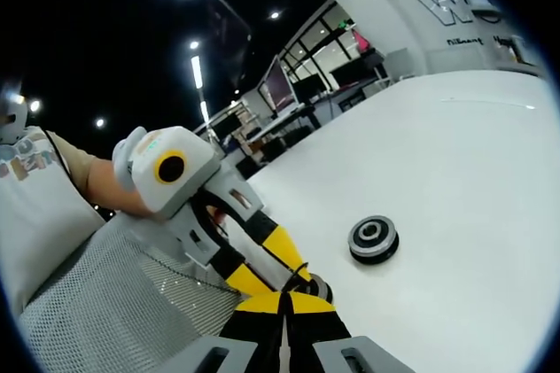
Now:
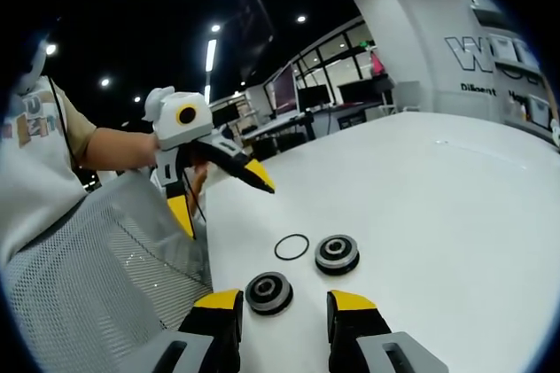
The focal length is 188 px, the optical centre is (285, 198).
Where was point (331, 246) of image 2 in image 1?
[365, 231]
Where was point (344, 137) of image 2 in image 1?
[348, 119]
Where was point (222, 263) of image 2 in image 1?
hidden
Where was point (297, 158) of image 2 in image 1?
[307, 149]
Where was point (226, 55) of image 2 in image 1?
[212, 68]
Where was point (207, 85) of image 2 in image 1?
[202, 101]
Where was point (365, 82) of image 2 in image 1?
[355, 62]
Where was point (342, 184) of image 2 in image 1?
[359, 164]
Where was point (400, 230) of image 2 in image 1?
[432, 199]
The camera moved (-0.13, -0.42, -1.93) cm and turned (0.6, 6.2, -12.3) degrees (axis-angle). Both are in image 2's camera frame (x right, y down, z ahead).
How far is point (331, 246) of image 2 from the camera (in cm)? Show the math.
Match in image 1: (365, 231)
Lens distortion: too large to triangulate
Depth ≈ 17.3 cm
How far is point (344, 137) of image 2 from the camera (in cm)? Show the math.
Match in image 1: (348, 119)
Lens distortion: too large to triangulate
Depth ≈ 61.5 cm
